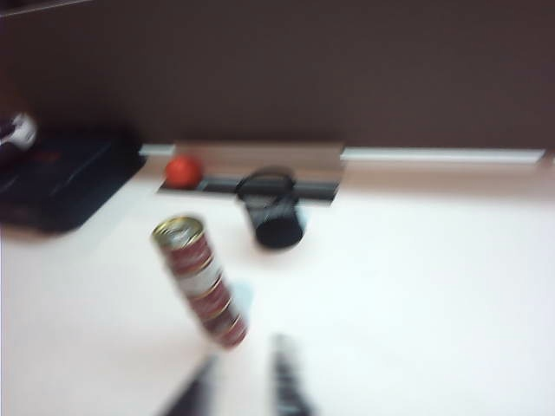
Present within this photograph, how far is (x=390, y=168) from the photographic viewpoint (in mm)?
709

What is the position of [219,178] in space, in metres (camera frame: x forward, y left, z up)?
(0.802, 0.128, 0.057)

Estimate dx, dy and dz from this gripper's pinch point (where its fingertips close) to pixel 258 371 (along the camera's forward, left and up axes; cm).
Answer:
(36.4, 1.9, -15.4)

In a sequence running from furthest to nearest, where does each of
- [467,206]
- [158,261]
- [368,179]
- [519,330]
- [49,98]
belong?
1. [49,98]
2. [368,179]
3. [158,261]
4. [467,206]
5. [519,330]

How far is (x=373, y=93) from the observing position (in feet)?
2.12

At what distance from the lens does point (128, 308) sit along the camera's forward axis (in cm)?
57.9

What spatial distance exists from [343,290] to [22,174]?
0.69 m

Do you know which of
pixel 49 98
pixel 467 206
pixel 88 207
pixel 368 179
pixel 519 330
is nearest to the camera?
pixel 519 330

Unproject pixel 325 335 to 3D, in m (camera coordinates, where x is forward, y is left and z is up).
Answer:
(0.477, -0.052, -0.156)

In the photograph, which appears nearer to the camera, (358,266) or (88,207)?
(358,266)

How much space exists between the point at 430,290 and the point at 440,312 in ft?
0.11

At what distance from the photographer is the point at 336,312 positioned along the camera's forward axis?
498 millimetres

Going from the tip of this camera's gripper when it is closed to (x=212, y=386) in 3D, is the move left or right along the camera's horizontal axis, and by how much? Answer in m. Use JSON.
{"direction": "left", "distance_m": 0.071}

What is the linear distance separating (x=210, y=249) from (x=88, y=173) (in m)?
0.48

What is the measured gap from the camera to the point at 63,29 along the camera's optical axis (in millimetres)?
764

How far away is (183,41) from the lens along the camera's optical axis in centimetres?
69.7

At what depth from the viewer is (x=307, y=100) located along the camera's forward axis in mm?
696

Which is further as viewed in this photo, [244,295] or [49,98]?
[49,98]

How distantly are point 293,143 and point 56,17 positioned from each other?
20.05 inches

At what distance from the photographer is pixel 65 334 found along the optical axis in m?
0.56

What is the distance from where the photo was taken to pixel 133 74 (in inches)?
30.85

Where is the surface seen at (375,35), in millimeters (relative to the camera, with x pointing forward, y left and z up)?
(582, -137, 252)

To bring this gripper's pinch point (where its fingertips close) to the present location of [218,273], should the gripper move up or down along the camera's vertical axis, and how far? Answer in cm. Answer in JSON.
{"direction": "down", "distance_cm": 3.6}

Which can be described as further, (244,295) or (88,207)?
(88,207)

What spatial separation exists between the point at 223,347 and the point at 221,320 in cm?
5.5

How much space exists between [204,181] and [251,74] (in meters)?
0.24

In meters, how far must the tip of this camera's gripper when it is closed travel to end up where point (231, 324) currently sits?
0.39
